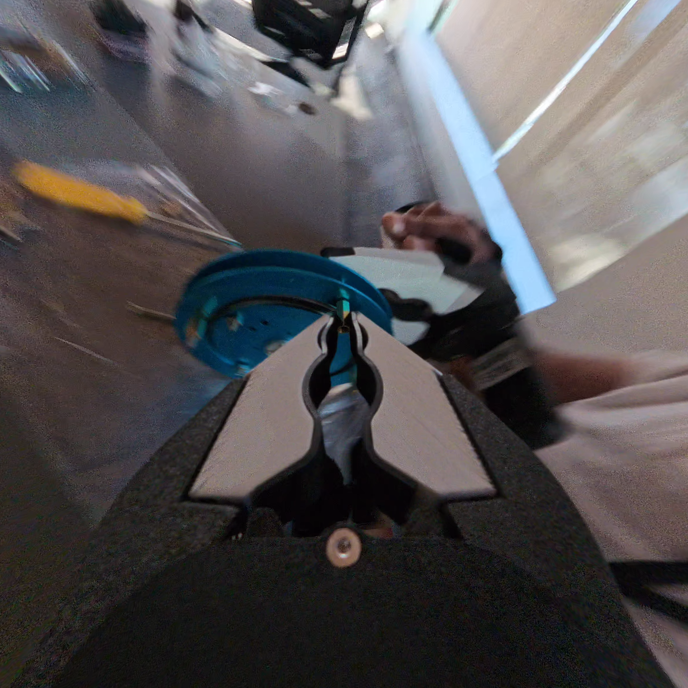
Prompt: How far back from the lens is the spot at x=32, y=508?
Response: 145 millimetres.

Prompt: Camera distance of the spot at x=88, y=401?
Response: 176 millimetres.

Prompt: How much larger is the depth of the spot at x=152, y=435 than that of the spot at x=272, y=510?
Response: 121 millimetres.

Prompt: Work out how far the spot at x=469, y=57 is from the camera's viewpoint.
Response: 2811 millimetres.

